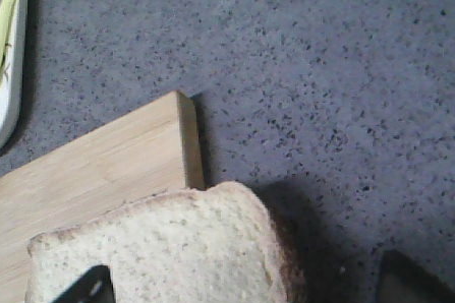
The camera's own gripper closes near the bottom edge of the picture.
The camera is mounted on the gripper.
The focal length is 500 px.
forward distance from the gripper tips along the tool axis to the bread located at 210,290 = 64 mm
side offset from the fingertips to the bread located at 210,290 = left 15 mm
